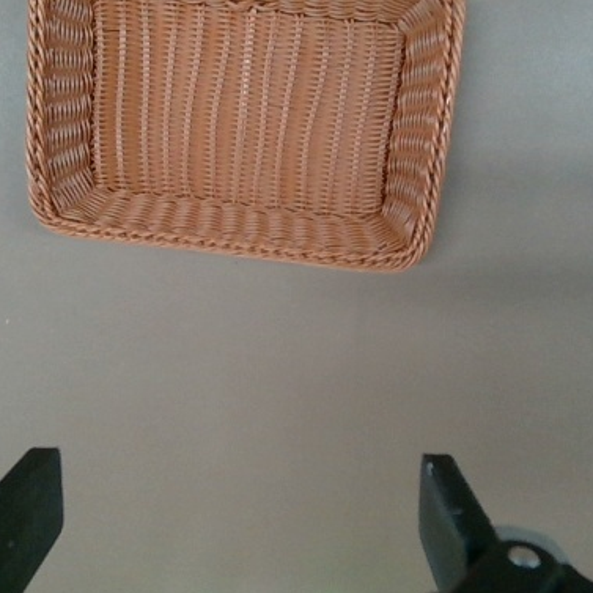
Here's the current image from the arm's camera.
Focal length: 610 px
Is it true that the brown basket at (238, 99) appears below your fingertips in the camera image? No.
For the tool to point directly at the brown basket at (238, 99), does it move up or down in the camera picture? Go up to aim at the brown basket at (238, 99).
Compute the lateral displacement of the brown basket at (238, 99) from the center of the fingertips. Just about 2.8 centimetres to the left.
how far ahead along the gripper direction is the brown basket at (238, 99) 40.1 centimetres along the approach axis.
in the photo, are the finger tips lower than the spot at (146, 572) No.
